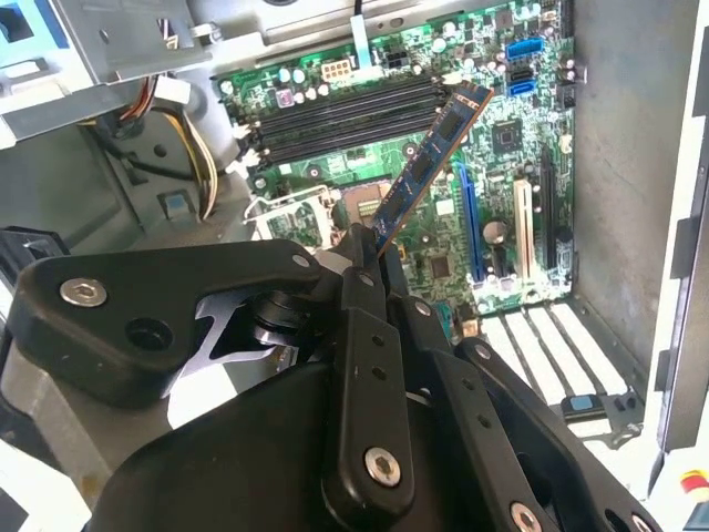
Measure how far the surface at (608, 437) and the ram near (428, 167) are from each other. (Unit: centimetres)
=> 23.2 centimetres
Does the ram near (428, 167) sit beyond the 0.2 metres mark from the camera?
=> nope
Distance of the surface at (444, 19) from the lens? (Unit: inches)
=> 11.3 inches
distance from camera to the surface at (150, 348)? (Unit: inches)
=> 2.7 inches
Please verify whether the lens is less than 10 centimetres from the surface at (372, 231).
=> nope
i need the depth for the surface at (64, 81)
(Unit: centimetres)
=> 17.2 centimetres
